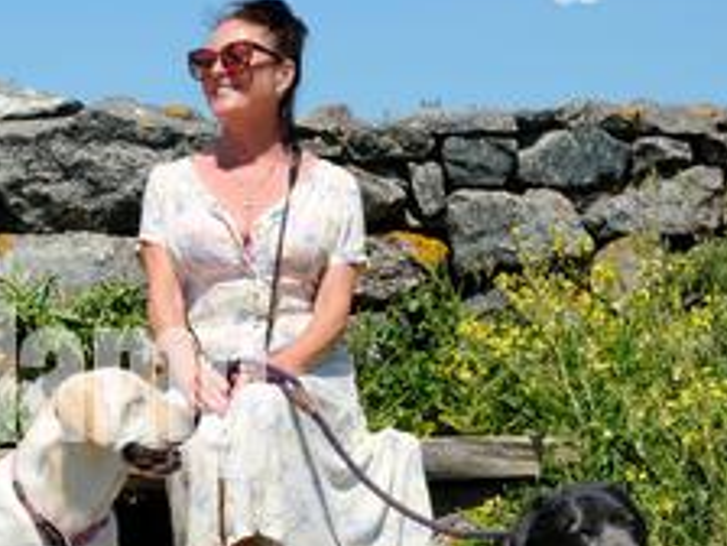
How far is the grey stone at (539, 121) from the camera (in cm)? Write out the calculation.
Edges: (516, 125), (563, 122)
Physical span ≈ 21.3 cm
Apparent span = sqrt((563 - 516)^2 + (125 - 122)^2) = 47 px
Focal length ≈ 1840 px
Distance from the camera = focal length * physical span / apparent span = 1840 * 21.3 / 47 = 833.9 cm
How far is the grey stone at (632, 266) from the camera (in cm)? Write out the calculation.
Edges: (591, 265), (661, 265)
Physical span ≈ 30.2 cm
Apparent span = 661 - 591 = 70 px
Distance from the camera = focal length * physical span / apparent span = 1840 * 30.2 / 70 = 793.8 cm
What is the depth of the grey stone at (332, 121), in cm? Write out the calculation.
Edges: (296, 121), (361, 120)
Physical span ≈ 29.2 cm
Apparent span = sqrt((361 - 296)^2 + (121 - 120)^2) = 65 px
Distance from the camera = focal length * physical span / apparent span = 1840 * 29.2 / 65 = 826.6 cm
